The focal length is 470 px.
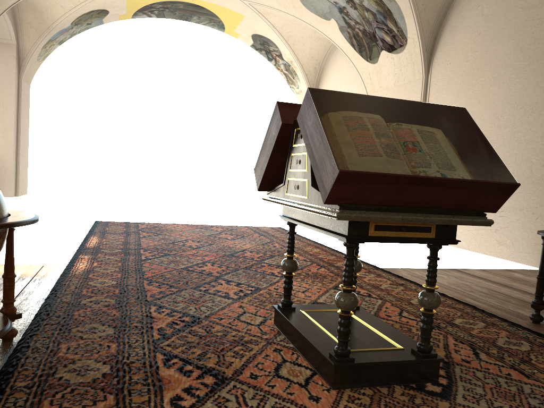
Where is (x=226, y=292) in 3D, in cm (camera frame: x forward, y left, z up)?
(531, 51, -90)

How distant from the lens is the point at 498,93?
9903mm

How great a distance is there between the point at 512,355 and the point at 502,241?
20.9ft

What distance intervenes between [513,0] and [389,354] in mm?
9263

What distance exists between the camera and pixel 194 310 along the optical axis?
4.54 meters

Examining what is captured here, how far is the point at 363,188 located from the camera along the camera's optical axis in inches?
108

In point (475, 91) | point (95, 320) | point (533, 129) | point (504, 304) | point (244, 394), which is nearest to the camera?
point (244, 394)

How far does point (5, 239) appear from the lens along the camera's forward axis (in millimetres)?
3182

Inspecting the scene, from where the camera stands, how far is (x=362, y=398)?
115 inches

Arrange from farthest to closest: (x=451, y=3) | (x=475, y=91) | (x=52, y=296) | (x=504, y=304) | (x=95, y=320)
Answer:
(x=451, y=3) → (x=475, y=91) → (x=504, y=304) → (x=52, y=296) → (x=95, y=320)

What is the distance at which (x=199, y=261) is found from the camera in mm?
7018

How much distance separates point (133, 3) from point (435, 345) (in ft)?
55.8

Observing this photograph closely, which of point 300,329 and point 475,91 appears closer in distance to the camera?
point 300,329

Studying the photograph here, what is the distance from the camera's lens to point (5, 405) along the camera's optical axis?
258 cm

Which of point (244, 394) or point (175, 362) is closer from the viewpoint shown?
point (244, 394)

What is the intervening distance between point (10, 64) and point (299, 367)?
1683 centimetres

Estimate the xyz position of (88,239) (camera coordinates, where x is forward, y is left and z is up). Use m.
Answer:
(8.32, 3.24, -0.47)

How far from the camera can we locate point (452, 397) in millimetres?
3057

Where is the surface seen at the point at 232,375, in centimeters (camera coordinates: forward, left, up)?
(314, 26, -108)

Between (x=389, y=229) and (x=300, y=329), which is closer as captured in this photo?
(x=389, y=229)

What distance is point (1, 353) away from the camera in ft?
10.9

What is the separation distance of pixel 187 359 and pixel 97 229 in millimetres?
7096

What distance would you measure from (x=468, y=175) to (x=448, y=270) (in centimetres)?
538
